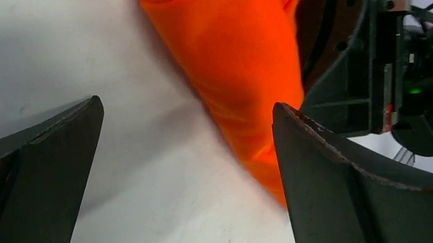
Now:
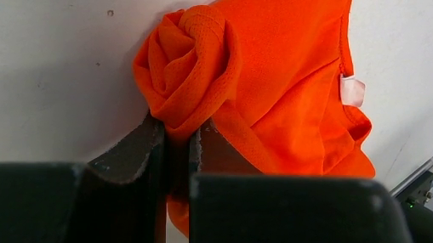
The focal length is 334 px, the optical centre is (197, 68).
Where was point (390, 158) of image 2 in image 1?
hidden
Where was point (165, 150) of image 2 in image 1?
on the gripper
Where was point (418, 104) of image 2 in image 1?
hidden
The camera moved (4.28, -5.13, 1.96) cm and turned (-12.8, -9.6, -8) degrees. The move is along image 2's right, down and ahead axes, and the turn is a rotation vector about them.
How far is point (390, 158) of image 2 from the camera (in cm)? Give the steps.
Same point in image 1: hidden, so can't triangulate
Depth by eye: about 41.1 cm
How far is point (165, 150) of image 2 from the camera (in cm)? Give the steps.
Same point in image 1: it moves with the camera, so can't triangulate
Depth by eye: about 8.9 cm
